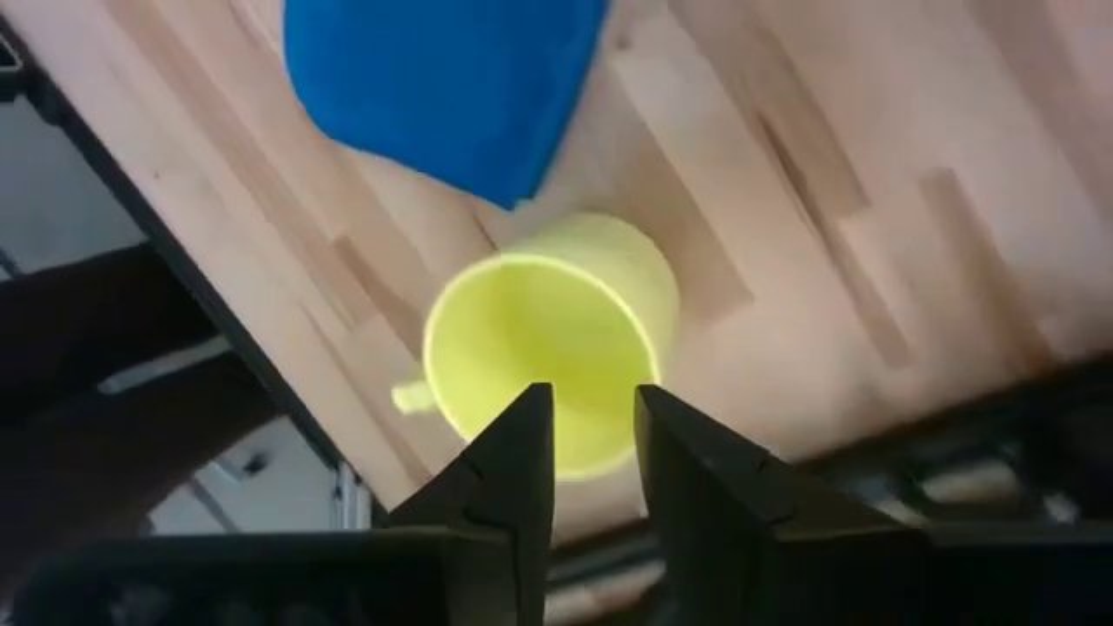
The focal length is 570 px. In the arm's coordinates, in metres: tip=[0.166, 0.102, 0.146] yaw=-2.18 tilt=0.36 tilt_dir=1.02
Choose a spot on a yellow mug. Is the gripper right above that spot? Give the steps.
Yellow mug: pixel (553, 313)
Where the gripper would land: (707, 228)
Error right in the picture ≈ -0.064 m
Error up in the picture ≈ -0.042 m
Picture right, in the arm's axes = (cos(yaw), sin(yaw)) = (cos(-2.18), sin(-2.18)) = (-0.572, -0.820)
Picture up, in the arm's axes = (-sin(yaw), cos(yaw)) = (0.820, -0.572)
Move = error right * picture right + error up * picture up = -0.064 * (-0.572, -0.820) + (-0.042) * (0.820, -0.572) = (0.002, 0.077) m
Goal = tip + move = (0.166, 0.102) + (0.002, 0.077) = (0.168, 0.179) m
Length of the move = sqrt(0.002^2 + 0.077^2) = 0.077 m
Lined up (within 0.02 m)? 0.077 >= 0.02, so no
